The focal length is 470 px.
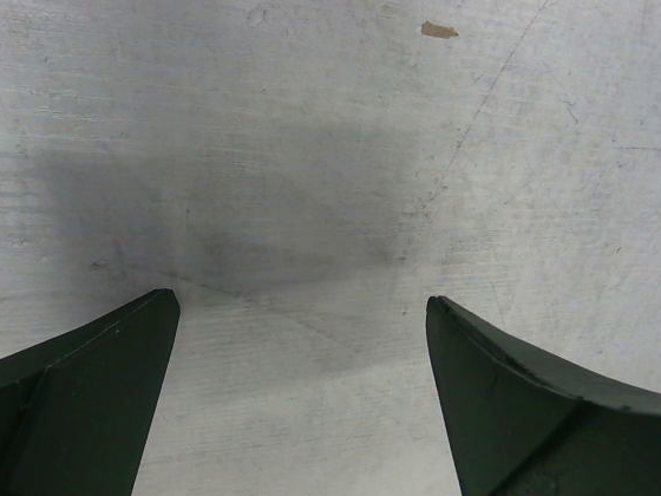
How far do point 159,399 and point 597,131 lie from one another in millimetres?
192

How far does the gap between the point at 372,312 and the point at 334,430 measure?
65mm

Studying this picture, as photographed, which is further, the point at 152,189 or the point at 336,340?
the point at 336,340

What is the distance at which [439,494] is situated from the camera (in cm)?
26.5

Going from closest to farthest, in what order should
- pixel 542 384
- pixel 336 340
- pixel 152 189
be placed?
pixel 542 384
pixel 152 189
pixel 336 340

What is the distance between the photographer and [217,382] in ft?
0.57

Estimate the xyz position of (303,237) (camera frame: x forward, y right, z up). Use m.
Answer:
(0.157, -0.009, 0.003)

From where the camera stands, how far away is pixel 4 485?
68 millimetres

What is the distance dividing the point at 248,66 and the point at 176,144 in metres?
0.03

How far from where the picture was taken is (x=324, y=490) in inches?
9.02

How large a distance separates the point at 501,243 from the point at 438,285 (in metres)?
0.03

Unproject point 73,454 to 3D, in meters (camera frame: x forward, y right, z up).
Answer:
(0.088, -0.050, -0.040)

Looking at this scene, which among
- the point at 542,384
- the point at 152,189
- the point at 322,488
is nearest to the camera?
the point at 542,384

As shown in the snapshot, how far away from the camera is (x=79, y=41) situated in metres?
0.11

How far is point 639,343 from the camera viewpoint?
255 millimetres

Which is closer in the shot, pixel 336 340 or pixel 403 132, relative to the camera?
pixel 403 132

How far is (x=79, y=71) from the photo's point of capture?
11.4 cm

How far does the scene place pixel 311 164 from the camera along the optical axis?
0.479 feet

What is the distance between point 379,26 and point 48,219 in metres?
0.11

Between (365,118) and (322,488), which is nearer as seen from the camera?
(365,118)

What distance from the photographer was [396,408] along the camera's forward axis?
8.50 inches

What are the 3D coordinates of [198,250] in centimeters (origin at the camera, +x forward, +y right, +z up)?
(14.7, -4.2, -0.1)

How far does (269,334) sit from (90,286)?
0.209 ft
